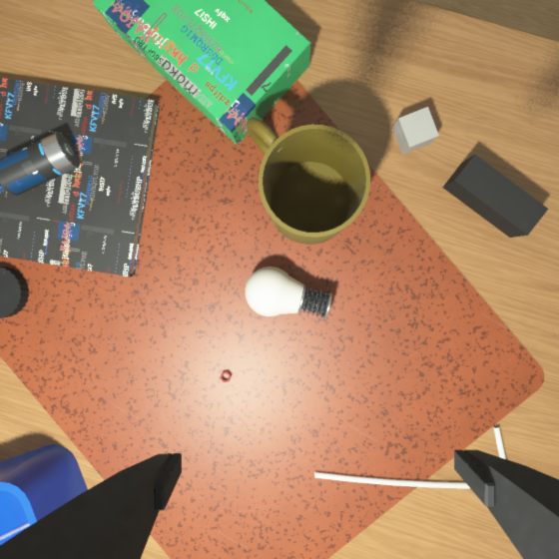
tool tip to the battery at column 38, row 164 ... 37.2 centimeters.
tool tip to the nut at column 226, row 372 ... 31.4 centimeters.
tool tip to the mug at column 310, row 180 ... 33.1 centimeters.
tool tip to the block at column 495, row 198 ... 33.8 centimeters.
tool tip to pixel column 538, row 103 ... 42.6 centimeters.
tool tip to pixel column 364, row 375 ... 31.6 centimeters.
